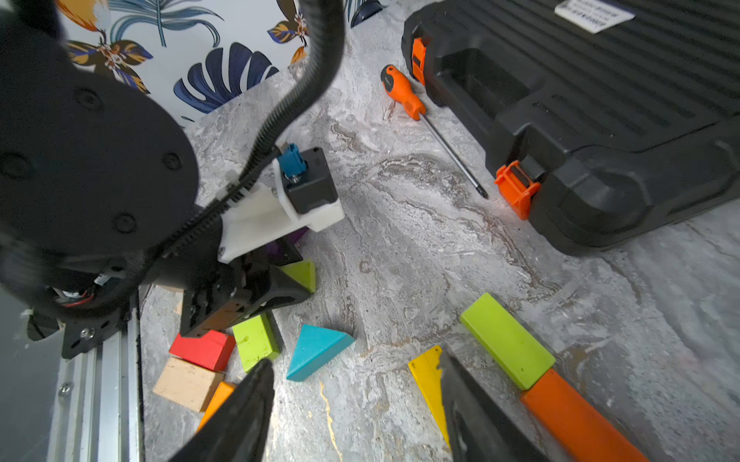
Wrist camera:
<question>How would you describe where the orange block @ column 579, row 427 is, relative to the fingers, on all three gripper axes? Tell me briefly.</question>
<answer>14.0 cm to the right, 9.2 cm down and 3.2 cm forward to get there.</answer>
<question>Looking down the gripper's axis, how far ahead of the tips is the yellow block @ column 425, row 366? Tell me briefly.</question>
<answer>It's 7.1 cm.</answer>
<question>Looking at the image, is the yellow block @ column 425, row 366 situated on the gripper's left or right? Tell me briefly.</question>
<answer>Should be right.</answer>
